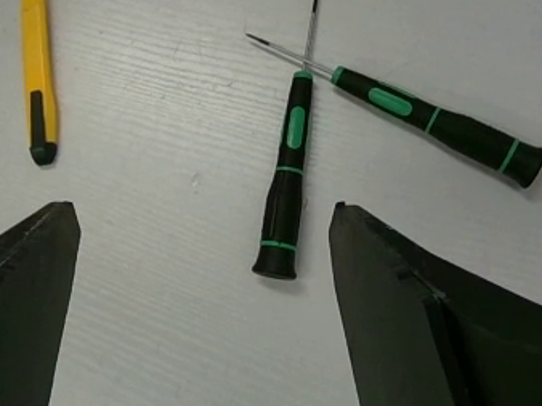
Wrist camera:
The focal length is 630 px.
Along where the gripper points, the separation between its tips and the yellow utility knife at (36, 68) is 6.3 inches.
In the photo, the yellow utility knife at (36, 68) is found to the left of the gripper.
